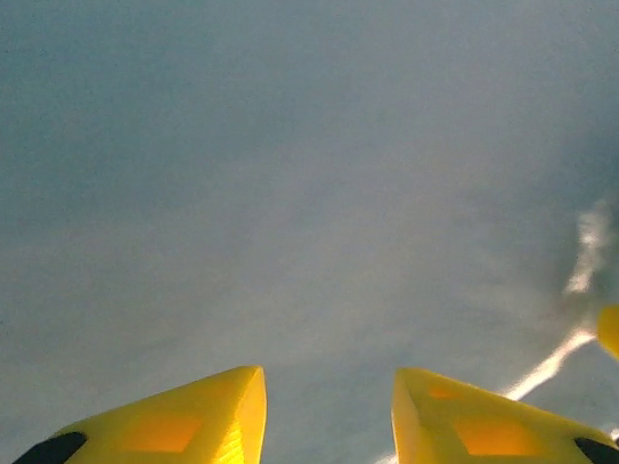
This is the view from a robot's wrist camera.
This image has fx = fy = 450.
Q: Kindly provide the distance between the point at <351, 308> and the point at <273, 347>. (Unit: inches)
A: approx. 1.3 in
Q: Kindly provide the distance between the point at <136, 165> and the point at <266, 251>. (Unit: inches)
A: approx. 1.9 in
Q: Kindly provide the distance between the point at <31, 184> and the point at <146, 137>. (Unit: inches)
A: approx. 1.2 in
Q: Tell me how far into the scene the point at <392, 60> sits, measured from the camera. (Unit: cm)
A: approx. 14.6 cm
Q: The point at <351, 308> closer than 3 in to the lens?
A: no
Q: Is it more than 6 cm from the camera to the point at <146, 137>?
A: yes
